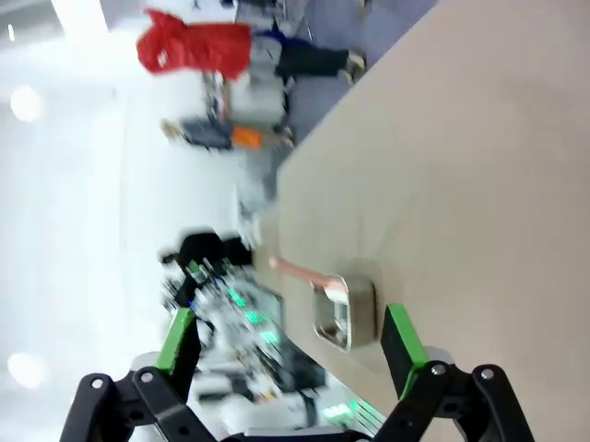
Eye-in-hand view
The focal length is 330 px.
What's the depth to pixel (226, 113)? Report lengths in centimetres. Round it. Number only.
412

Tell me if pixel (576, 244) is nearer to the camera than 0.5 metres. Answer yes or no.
yes

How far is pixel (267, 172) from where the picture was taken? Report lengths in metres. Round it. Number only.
5.48

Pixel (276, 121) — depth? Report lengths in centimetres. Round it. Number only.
447

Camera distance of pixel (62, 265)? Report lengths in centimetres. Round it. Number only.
405

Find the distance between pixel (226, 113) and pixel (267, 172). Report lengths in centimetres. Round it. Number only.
154

